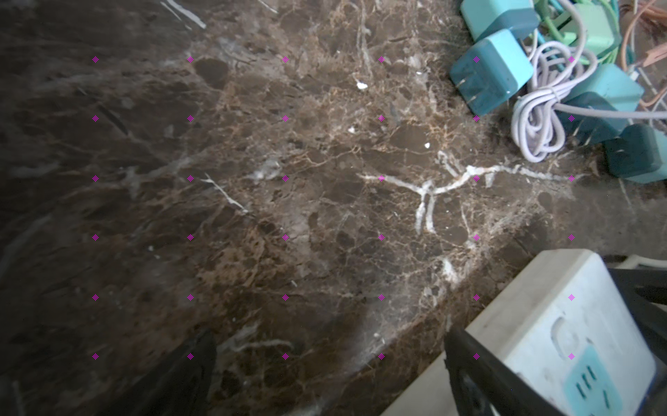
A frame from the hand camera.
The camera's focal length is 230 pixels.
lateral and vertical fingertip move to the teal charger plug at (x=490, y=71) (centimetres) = right: 10.9; up: 9.4
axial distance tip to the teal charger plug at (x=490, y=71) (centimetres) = 11.5
